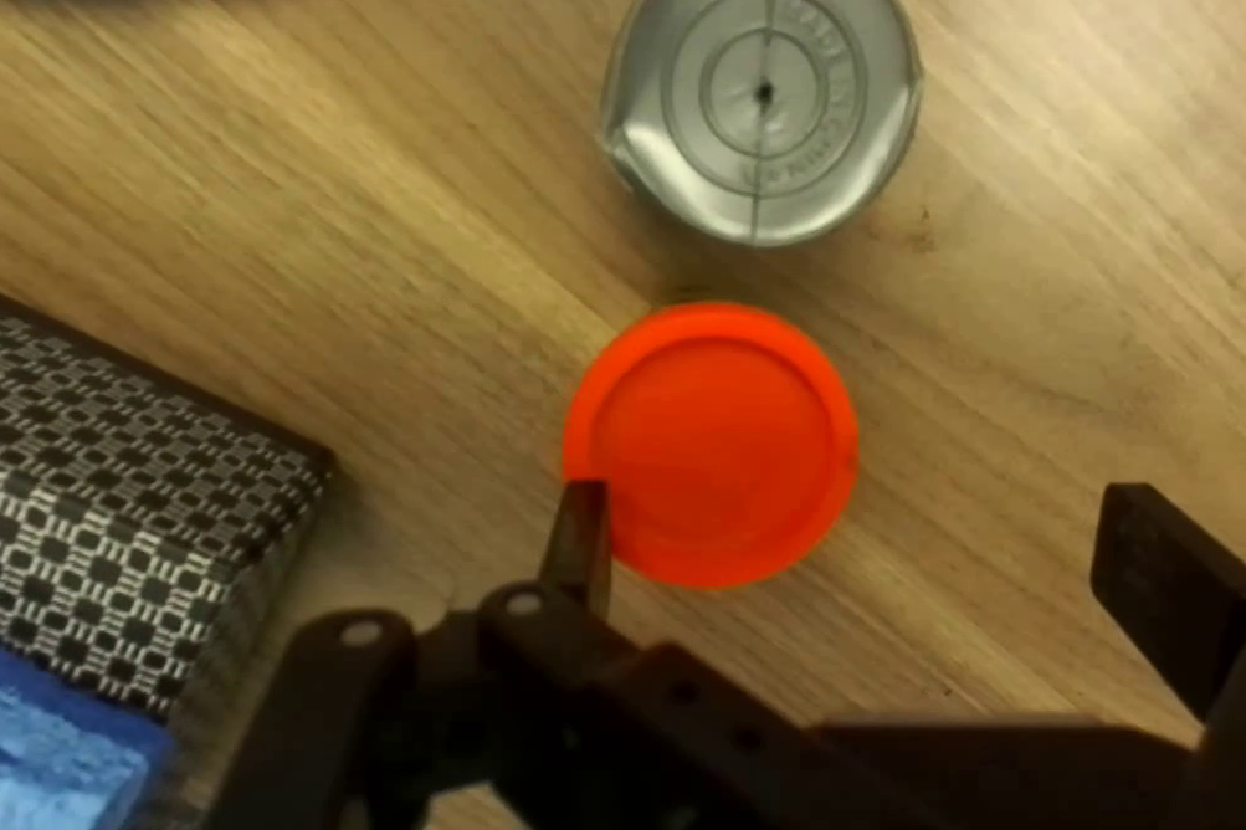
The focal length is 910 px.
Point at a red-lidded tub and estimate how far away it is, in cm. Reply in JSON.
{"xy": [717, 439], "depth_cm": 15.7}
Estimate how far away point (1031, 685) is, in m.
0.237
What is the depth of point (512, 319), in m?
0.205
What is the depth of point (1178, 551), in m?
0.134
